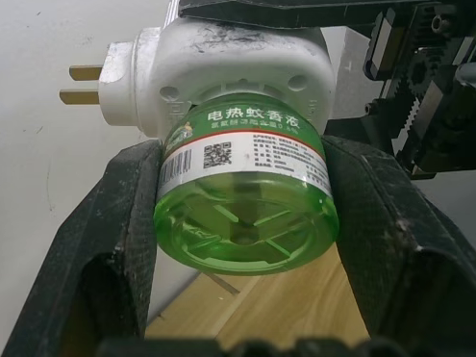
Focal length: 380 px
gripper aperture needed for the green liquid bottle? Reply in plain English.
=> 0.035 m or so.
Estimate depth: the green liquid bottle. Reply in plain English.
=> That's 0.075 m.
The mosquito repellent heater to the green liquid bottle, how far? Reply in plain English.
=> approx 0.033 m
